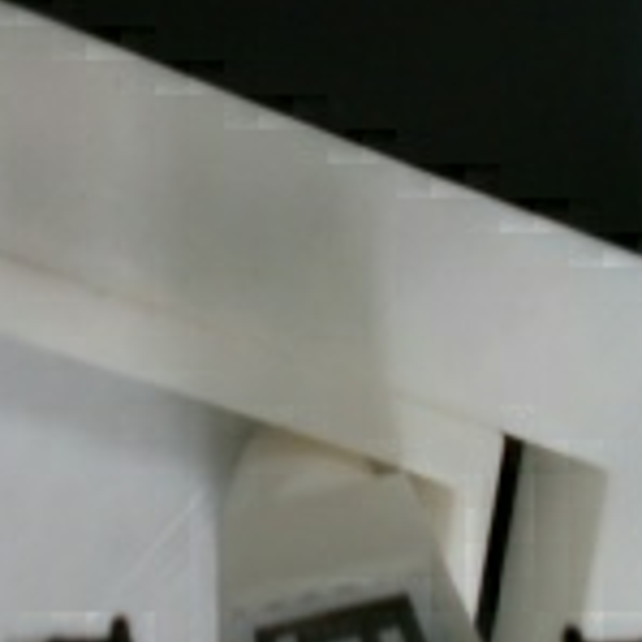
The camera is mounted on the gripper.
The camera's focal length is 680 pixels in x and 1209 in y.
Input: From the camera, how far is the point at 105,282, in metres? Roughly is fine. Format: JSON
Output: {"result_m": 0.10}
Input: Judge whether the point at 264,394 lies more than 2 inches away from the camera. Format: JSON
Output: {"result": true}
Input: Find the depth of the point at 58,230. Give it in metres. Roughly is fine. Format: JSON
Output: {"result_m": 0.10}
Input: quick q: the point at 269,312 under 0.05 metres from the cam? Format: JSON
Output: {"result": false}
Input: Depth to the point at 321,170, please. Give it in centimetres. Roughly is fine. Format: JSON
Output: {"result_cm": 10}
